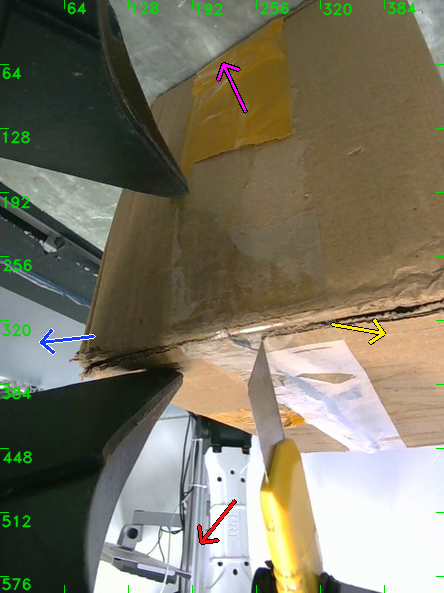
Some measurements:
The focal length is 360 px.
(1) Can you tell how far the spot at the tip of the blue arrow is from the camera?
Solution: 594 mm
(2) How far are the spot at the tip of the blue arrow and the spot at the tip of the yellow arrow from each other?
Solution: 597 mm
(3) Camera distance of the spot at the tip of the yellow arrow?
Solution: 110 mm
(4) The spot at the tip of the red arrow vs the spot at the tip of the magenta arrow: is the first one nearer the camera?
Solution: no
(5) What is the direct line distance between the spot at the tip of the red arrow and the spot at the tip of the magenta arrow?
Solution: 960 mm
